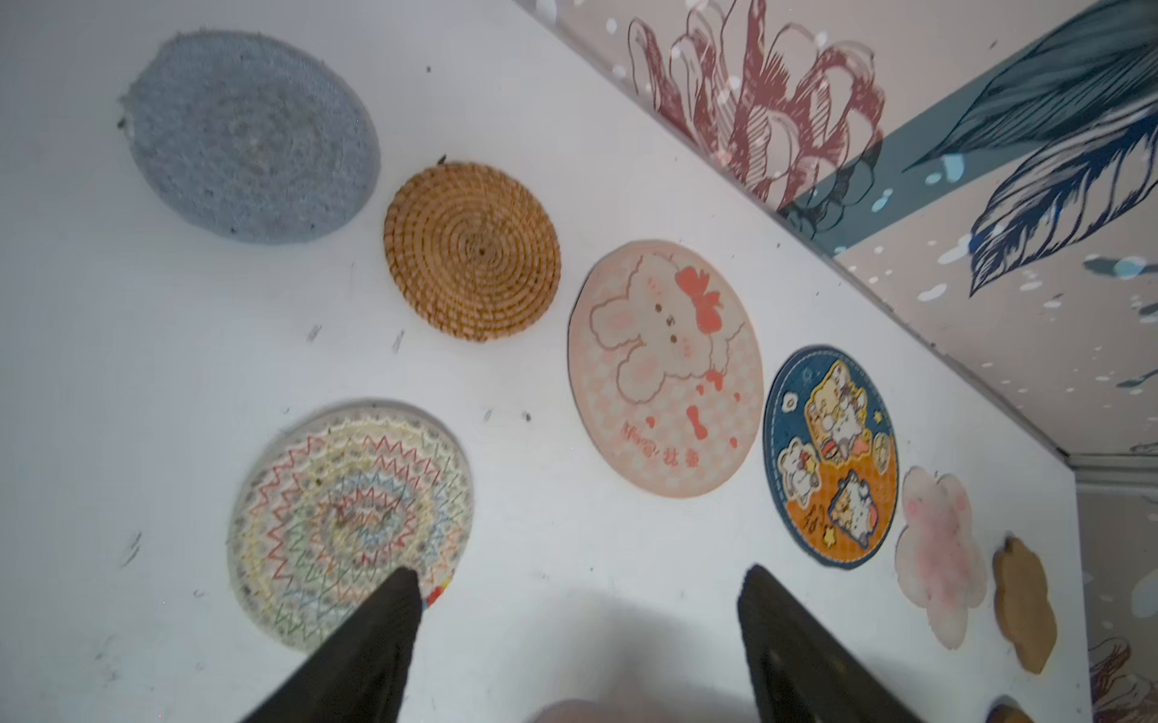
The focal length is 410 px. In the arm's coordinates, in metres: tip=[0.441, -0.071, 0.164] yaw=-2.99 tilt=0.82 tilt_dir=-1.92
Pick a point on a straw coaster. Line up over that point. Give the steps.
Straw coaster: pixel (472, 244)
Spot straight below the gripper: (455, 510)
Gap right in the image ≈ 0.000 m
Gap up in the image ≈ 0.145 m
Image right, in the arm's axes = (cos(yaw), sin(yaw)) = (cos(-2.99), sin(-2.99)) = (-0.989, -0.151)
Image up, in the arm's axes = (-sin(yaw), cos(yaw)) = (0.151, -0.989)
Move = gap right × image right + gap up × image up = 0.000 × (-0.989, -0.151) + 0.145 × (0.151, -0.989) = (0.022, -0.143) m
Target = tip + move = (0.441, -0.071) + (0.022, -0.143) = (0.463, -0.214) m
Length of the move = √(0.022² + (-0.143)²) = 0.145 m
Lined up to begin with (within 0.02 m)? 0.145 ≥ 0.02, so no
